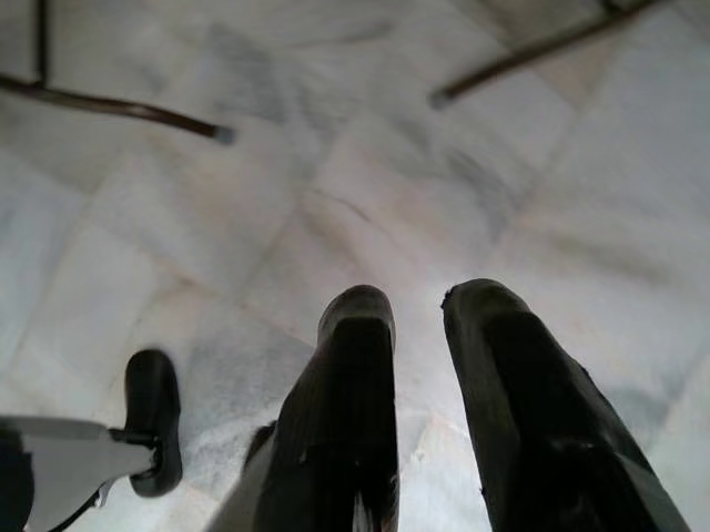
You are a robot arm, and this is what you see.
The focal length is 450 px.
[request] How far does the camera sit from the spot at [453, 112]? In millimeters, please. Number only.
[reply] 683
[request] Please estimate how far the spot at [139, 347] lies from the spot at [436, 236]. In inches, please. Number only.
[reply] 18.4
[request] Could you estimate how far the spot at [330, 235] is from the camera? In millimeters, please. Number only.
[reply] 667
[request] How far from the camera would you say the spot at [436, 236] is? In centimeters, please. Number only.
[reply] 66.2
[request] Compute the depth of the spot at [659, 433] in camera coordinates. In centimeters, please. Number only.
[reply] 62.5
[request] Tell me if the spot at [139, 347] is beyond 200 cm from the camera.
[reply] no
